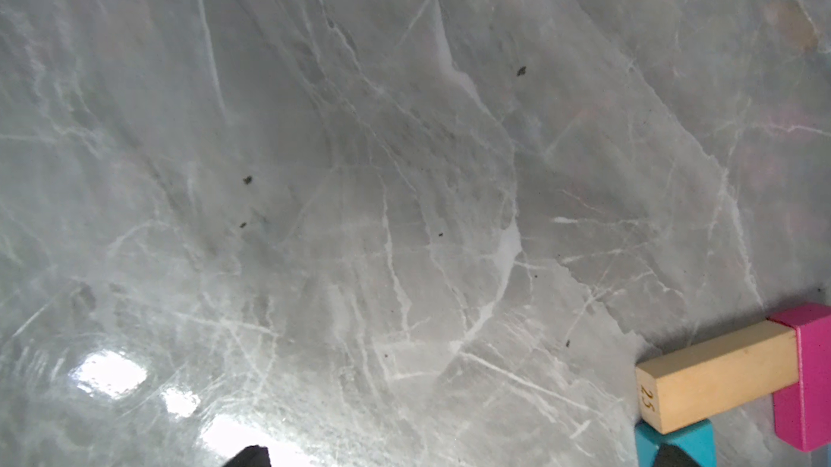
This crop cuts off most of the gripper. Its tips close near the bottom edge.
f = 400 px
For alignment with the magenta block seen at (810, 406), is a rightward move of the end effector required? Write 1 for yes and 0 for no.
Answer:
1
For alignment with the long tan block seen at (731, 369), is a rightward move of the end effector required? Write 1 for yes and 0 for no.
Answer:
1
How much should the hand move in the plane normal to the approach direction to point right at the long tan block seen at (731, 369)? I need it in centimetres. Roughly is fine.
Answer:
11 centimetres right / 4 centimetres down
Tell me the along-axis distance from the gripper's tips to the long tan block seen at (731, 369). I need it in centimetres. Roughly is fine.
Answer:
approximately 7 centimetres
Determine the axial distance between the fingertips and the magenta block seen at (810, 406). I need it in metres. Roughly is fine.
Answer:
approximately 0.07 metres
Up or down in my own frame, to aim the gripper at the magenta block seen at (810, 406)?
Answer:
down
